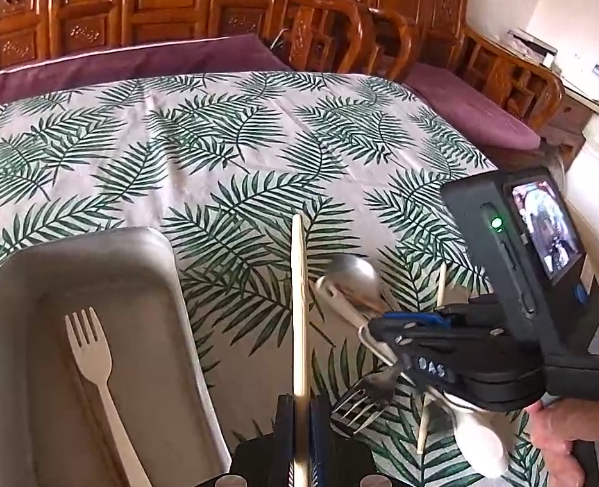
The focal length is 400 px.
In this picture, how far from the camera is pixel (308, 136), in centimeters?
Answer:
Approx. 49.0 cm.
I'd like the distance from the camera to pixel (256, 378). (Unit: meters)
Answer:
Approx. 0.245 m.
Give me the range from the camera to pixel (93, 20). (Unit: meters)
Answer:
Approx. 0.914 m.
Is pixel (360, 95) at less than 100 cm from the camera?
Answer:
Yes.
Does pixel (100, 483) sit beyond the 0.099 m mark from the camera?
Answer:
Yes.
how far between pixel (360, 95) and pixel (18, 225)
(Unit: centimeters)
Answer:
Approx. 55.1 cm.
